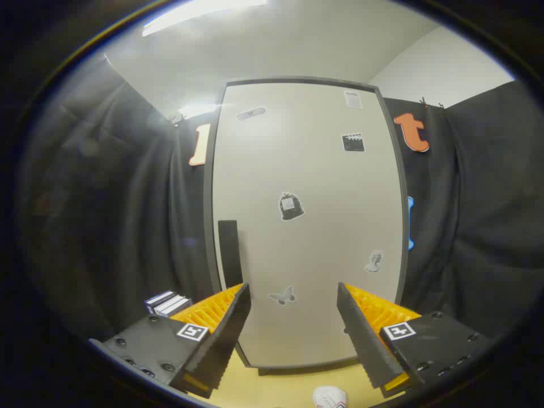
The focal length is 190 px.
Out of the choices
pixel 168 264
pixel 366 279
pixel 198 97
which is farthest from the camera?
pixel 198 97

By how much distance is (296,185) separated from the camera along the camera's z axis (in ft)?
0.95

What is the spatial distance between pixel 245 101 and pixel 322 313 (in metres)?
0.47

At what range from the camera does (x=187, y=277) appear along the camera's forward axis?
84.6 centimetres

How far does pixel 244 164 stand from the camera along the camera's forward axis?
29.8 cm

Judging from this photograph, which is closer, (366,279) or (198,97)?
(366,279)

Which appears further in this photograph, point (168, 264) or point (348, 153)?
point (168, 264)

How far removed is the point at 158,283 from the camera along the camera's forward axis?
72.6 centimetres

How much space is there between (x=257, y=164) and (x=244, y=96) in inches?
6.80

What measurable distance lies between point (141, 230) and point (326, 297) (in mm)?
844

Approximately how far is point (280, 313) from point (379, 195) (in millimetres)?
296

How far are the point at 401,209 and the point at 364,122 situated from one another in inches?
7.77

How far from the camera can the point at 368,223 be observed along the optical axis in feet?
0.90

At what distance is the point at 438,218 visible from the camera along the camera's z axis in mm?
581

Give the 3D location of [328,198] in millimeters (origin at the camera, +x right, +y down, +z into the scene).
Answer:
(89, -11, 284)

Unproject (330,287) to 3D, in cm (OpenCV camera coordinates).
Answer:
(9.5, 16.1, 27.3)

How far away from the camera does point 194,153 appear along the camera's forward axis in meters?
0.91

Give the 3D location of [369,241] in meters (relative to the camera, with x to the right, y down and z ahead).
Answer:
(0.161, 0.071, 0.273)

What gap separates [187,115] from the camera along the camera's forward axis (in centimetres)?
99.8

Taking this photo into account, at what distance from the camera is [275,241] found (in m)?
0.29

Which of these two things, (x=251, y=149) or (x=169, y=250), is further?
(x=169, y=250)

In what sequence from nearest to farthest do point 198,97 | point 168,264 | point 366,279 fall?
point 366,279 → point 168,264 → point 198,97

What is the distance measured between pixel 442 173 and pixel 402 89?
1.02 m
